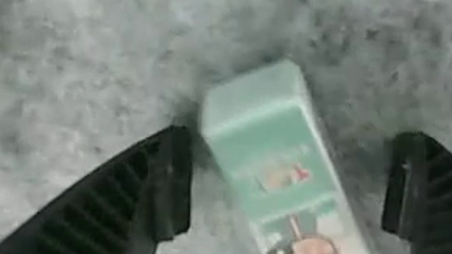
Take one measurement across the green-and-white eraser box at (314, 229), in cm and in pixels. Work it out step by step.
Actual span ≈ 1.6 cm
Opposite edges: (261, 251), (353, 214)
Span in pixels = sqrt((353 - 261)^2 + (251 - 214)^2) = 99 px
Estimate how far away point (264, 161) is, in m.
0.10
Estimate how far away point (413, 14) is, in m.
0.11
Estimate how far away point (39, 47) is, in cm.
11.5
